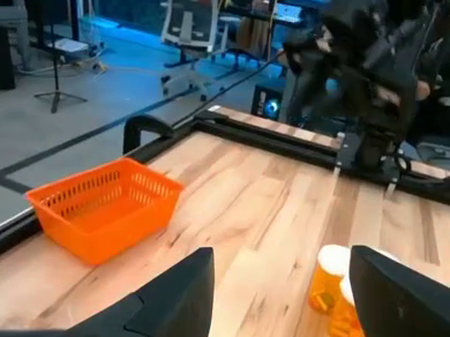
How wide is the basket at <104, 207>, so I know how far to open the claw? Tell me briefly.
Measured across, the basket at <104, 207> comes to 151 millimetres.
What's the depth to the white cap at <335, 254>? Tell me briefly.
The white cap at <335, 254> appears at a camera distance of 395 millimetres.
